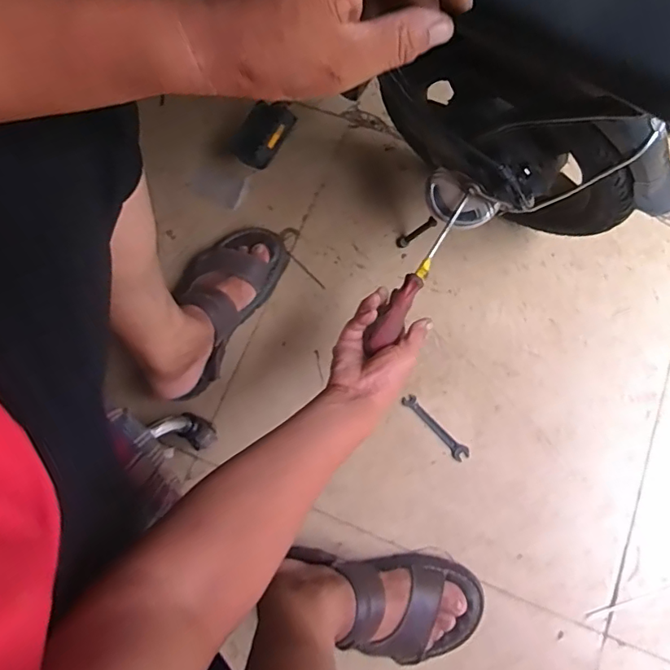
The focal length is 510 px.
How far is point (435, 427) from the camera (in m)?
0.727
